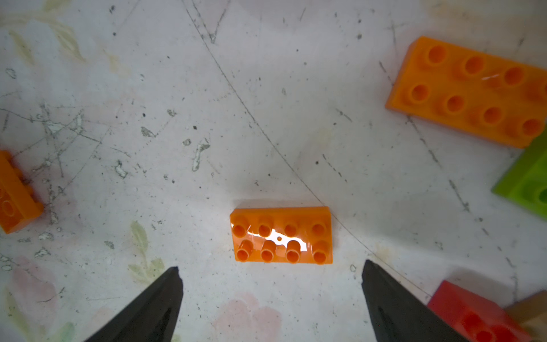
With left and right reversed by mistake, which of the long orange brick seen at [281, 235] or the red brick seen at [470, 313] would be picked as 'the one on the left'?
The red brick
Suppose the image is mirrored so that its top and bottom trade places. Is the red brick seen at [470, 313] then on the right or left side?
Right
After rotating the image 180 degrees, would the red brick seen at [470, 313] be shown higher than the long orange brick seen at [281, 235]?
Yes
